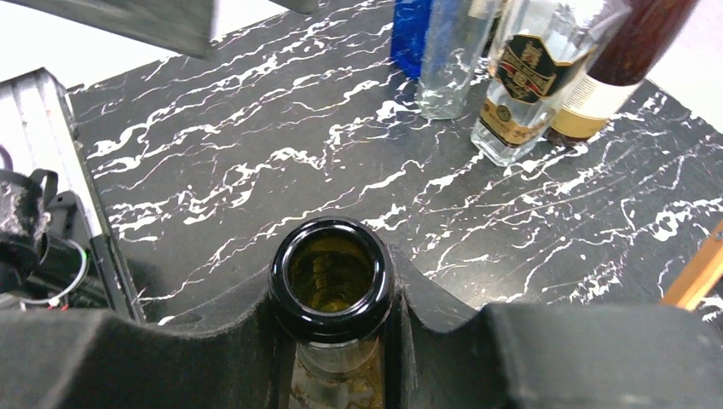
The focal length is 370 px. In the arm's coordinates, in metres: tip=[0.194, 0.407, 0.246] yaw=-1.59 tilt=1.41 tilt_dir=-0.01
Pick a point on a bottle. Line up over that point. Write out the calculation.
Bottle: pixel (641, 42)
Where the gripper would land: (354, 351)
Offset right in the image ≈ 0.263 m
Offset up in the image ≈ 0.236 m
Image right, in the arm's axes = (cos(yaw), sin(yaw)) = (cos(-1.59), sin(-1.59)) = (-0.019, -1.000)
Image up, in the arm's axes = (-sin(yaw), cos(yaw)) = (1.000, -0.019)
Move = offset right × image right + offset up × image up = 0.263 × (-0.019, -1.000) + 0.236 × (1.000, -0.019) = (0.231, -0.267) m
Target = tip + move = (0.194, 0.407) + (0.231, -0.267) = (0.425, 0.140) m
Length of the move = √(0.231² + (-0.267)²) = 0.353 m
Already lined up (within 0.02 m)? 0.353 ≥ 0.02, so no
